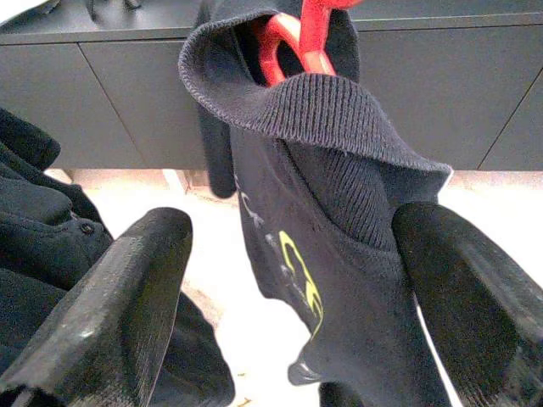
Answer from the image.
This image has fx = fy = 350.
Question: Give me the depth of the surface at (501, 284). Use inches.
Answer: ~2.4 in.

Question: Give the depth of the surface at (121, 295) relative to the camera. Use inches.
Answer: ~2.4 in.

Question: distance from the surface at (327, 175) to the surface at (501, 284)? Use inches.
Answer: ~1.7 in.

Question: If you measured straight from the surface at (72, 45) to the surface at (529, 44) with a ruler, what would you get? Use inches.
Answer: ~28.3 in.

